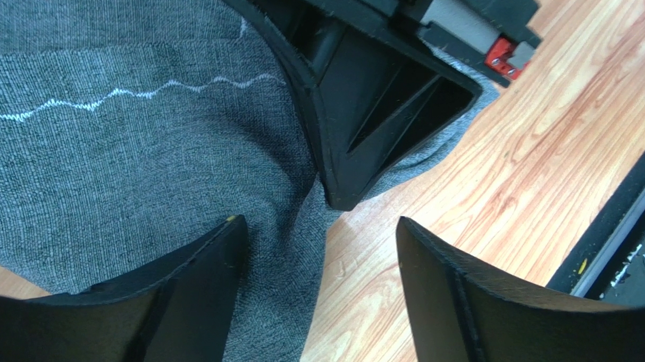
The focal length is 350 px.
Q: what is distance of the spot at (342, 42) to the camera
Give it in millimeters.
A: 102
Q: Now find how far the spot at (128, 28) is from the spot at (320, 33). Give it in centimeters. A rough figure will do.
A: 11
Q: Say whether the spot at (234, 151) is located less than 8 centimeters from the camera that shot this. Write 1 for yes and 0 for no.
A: 0
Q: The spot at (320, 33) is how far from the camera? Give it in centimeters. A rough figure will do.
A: 9
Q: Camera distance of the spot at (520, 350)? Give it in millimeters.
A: 57
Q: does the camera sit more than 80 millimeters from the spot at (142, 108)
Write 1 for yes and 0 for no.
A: 1
